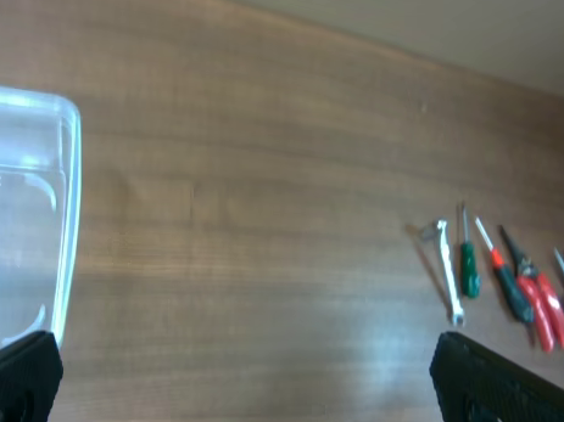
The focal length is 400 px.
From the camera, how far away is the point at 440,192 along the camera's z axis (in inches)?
21.84

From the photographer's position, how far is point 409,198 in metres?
0.526

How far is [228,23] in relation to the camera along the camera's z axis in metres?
0.511

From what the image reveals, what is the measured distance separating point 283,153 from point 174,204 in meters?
0.148

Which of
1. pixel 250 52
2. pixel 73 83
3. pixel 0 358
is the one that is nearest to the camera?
pixel 0 358

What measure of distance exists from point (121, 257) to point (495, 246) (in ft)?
1.587

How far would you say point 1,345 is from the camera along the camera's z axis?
28.4cm

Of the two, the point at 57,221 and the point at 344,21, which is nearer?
the point at 57,221

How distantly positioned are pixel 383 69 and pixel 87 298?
0.511 meters

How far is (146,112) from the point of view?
1.352 ft

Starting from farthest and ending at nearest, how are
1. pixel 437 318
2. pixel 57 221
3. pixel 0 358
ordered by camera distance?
1. pixel 437 318
2. pixel 57 221
3. pixel 0 358

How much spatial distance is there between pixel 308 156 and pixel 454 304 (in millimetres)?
246

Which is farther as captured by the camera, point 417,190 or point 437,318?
point 417,190

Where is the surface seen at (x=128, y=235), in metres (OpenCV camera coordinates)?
(-0.142, 0.023, 0.356)

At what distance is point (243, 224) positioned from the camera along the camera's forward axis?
1.346 feet

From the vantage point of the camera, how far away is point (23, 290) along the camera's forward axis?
0.996 feet

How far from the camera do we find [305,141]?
488 mm

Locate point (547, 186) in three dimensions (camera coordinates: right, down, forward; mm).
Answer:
(424, -39, 664)

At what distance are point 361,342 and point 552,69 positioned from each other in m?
0.637

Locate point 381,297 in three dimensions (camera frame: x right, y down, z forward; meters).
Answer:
(0.110, 0.096, 0.449)

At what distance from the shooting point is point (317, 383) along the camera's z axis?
0.381 m

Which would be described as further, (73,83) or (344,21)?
(344,21)

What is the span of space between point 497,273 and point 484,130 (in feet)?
0.790
